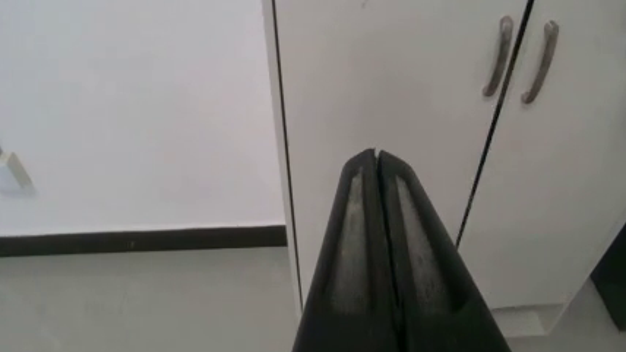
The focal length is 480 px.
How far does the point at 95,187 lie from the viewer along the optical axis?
94.1 cm

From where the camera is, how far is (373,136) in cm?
52.5

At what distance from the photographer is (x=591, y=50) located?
0.466 meters

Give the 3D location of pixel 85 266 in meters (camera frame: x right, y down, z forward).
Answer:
(-0.488, 0.195, 1.050)

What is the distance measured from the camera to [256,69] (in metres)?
0.768

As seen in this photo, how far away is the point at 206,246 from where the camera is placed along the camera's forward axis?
3.492 ft

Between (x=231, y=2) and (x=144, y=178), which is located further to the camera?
(x=144, y=178)

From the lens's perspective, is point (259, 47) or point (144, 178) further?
point (144, 178)

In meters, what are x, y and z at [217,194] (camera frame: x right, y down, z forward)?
(-0.190, 0.038, 0.967)

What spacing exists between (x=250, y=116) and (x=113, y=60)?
226 millimetres

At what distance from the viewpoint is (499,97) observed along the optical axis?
506 mm

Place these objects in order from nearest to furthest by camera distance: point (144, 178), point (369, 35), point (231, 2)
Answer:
1. point (369, 35)
2. point (231, 2)
3. point (144, 178)

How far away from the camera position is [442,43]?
17.68 inches

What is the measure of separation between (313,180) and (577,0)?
32.2 cm

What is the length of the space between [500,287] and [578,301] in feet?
1.017

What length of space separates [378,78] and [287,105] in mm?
94

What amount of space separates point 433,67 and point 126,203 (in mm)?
724

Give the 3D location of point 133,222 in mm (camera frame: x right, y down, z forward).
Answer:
(-371, 97, 1015)

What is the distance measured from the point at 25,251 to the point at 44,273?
0.071m

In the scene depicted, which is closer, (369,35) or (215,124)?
(369,35)

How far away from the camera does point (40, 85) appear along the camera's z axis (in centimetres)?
78.2

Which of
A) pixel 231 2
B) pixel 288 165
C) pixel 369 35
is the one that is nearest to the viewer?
pixel 369 35

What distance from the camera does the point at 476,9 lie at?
1.402 ft
